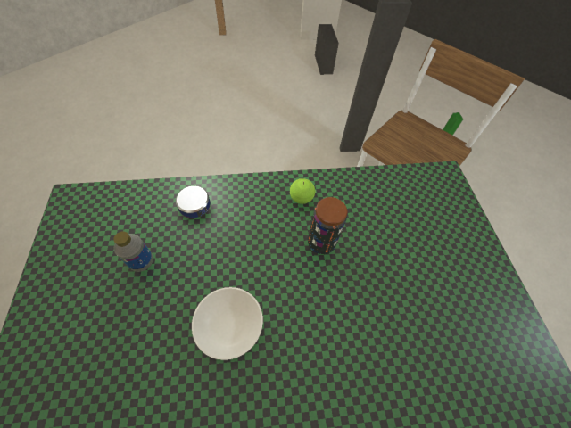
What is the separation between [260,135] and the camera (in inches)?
88.01

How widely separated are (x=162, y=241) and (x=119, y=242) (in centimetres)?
14.0

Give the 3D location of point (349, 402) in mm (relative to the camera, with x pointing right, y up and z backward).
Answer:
(125, -369, -604)

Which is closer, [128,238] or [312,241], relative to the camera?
[128,238]

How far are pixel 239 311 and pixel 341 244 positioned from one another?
11.81 inches

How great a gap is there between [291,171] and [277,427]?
62.4cm

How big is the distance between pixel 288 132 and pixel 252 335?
183.4 cm

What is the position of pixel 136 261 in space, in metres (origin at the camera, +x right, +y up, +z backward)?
(-0.331, -0.106, -0.687)

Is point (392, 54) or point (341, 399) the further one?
point (392, 54)

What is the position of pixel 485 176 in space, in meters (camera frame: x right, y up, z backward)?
(1.374, 0.254, -2.115)

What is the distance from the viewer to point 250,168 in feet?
6.760

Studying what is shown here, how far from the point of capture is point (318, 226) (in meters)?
0.670

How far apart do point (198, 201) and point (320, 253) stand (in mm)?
341

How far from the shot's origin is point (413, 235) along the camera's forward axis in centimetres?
81.3

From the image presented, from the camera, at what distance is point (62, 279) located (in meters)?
0.709

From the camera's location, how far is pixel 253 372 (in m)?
0.625

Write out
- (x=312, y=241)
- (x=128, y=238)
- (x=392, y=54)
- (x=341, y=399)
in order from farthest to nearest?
(x=392, y=54)
(x=312, y=241)
(x=128, y=238)
(x=341, y=399)

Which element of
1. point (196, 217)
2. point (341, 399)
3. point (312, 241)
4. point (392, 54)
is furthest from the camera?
point (392, 54)

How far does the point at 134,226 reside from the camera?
2.598ft

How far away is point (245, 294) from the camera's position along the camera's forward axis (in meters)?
0.675

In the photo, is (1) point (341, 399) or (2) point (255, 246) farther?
(2) point (255, 246)

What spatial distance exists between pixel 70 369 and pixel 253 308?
14.89 inches

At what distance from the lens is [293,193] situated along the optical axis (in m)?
0.812
